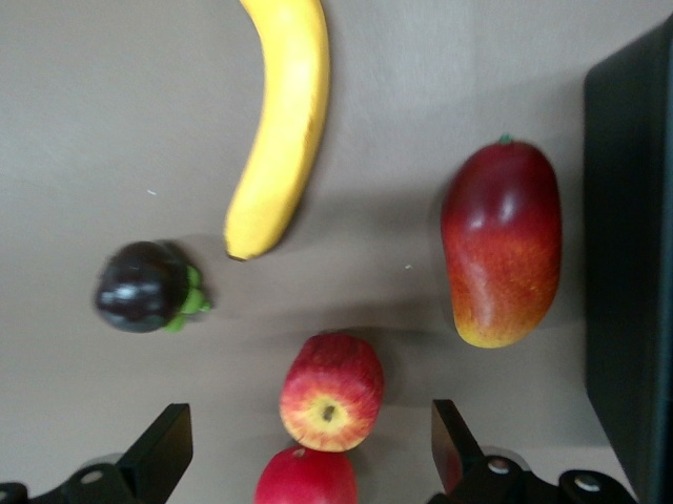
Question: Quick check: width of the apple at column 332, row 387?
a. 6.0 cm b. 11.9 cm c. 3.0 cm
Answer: a. 6.0 cm

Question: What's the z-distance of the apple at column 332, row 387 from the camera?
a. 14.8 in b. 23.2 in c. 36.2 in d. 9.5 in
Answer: d. 9.5 in

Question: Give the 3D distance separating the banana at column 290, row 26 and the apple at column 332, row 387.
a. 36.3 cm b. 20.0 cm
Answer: b. 20.0 cm

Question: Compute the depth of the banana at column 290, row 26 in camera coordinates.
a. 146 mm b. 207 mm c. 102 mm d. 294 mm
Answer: b. 207 mm

